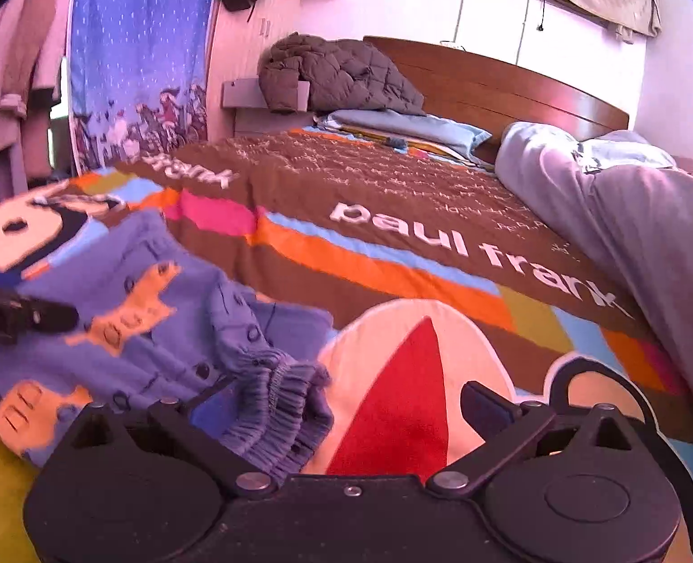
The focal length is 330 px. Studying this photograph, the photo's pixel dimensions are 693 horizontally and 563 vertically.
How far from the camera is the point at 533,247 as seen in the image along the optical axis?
45.0 centimetres

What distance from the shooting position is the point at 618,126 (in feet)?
3.888

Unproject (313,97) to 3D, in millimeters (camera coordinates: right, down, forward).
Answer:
(-134, -739, 1207)

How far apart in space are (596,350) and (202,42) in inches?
56.13

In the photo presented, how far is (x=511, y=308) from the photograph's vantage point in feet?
0.932

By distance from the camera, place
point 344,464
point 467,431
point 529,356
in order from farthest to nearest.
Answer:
1. point 529,356
2. point 467,431
3. point 344,464

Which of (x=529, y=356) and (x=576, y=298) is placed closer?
(x=529, y=356)

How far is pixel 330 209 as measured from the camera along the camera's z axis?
0.439 meters

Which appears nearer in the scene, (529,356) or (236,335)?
(236,335)

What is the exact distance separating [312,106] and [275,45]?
0.549 m

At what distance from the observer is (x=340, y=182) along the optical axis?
56.9 centimetres

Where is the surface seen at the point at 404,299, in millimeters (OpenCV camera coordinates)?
(47, 14, 271)

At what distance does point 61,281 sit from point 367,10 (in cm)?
198.0

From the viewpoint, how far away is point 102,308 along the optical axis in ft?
0.534

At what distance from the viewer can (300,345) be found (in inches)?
7.58

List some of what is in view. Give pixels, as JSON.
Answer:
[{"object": "gathered waistband", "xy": [281, 397]}]

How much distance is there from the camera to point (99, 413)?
68 millimetres

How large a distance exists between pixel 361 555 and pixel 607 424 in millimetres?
75
